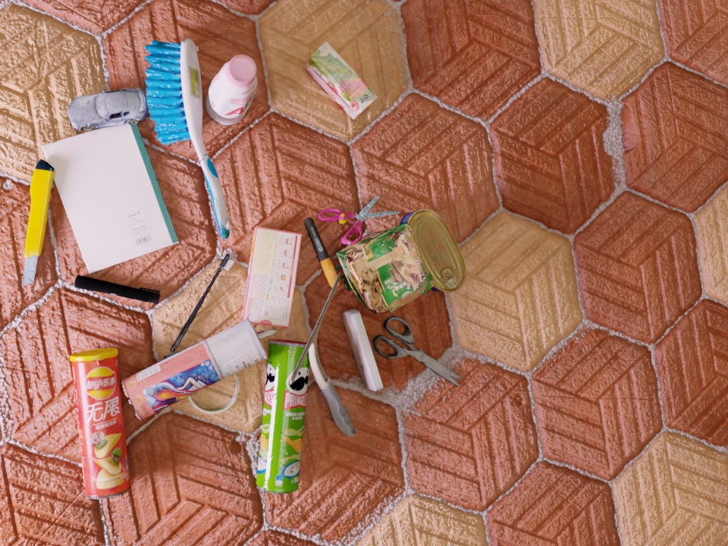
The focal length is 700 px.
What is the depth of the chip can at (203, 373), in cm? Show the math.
Opposite edges: (129, 401), (257, 337)
Actual size across the view ≈ 21.9 cm
Apparent size = sqrt((257 - 129)^2 + (401 - 337)^2) = 143 px
Depth = focal length * actual size / apparent size = 700 * 21.9 / 143 = 107.2 cm
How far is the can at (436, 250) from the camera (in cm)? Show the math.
Opposite edges: (416, 210), (457, 288)
Actual size across the view ≈ 14.7 cm
Apparent size = sqrt((457 - 416)^2 + (288 - 210)^2) = 88 px
Depth = focal length * actual size / apparent size = 700 * 14.7 / 88 = 116.9 cm
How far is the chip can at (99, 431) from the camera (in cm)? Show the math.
Opposite edges: (91, 349), (106, 496)
Actual size across the view ≈ 22.3 cm
Apparent size = sqrt((106 - 91)^2 + (496 - 349)^2) = 148 px
Depth = focal length * actual size / apparent size = 700 * 22.3 / 148 = 105.5 cm
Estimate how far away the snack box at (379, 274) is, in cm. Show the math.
Opposite edges: (346, 284), (419, 252)
Actual size across the view ≈ 12.7 cm
Apparent size = sqrt((419 - 346)^2 + (284 - 252)^2) = 80 px
Depth = focal length * actual size / apparent size = 700 * 12.7 / 80 = 111.1 cm
